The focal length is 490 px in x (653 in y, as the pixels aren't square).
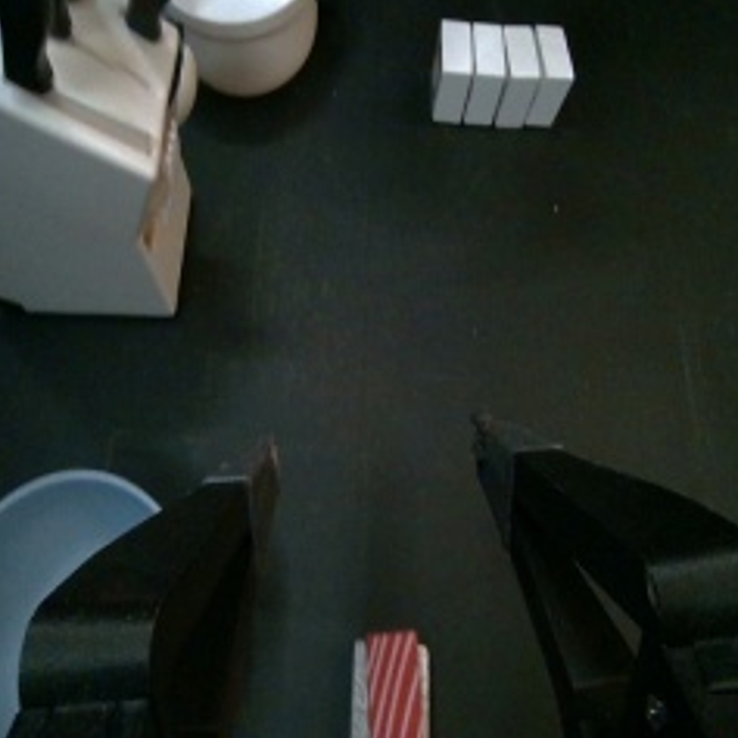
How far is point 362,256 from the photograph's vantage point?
0.318 metres

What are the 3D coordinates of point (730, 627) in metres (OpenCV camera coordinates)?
(0.054, 0.029, 0.072)

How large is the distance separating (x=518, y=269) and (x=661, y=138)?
15.0 cm

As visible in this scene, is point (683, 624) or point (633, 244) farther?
point (633, 244)

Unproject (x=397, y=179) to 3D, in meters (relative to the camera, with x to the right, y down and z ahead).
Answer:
(0.019, -0.098, 0.338)

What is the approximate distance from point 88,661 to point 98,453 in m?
0.233

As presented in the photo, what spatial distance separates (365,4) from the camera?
387 millimetres

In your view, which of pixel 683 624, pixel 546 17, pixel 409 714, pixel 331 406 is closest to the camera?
pixel 683 624

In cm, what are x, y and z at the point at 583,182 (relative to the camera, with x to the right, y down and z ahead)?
(15.3, -10.0, 34.6)

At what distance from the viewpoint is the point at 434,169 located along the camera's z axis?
34.2cm

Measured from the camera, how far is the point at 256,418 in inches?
11.14

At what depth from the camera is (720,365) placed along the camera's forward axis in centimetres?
30.9

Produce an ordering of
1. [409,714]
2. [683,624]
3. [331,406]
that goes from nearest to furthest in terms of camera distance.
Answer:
[683,624]
[409,714]
[331,406]

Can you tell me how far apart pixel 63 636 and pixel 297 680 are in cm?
19.3

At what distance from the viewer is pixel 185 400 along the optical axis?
284mm

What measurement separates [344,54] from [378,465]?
240mm

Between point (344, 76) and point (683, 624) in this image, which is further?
point (344, 76)

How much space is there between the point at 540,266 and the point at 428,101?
12.5cm

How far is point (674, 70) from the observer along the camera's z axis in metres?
0.383

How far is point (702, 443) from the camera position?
0.288 metres

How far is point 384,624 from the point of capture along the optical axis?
253 millimetres

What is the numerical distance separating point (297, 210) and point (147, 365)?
120mm

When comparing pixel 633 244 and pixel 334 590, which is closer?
pixel 334 590
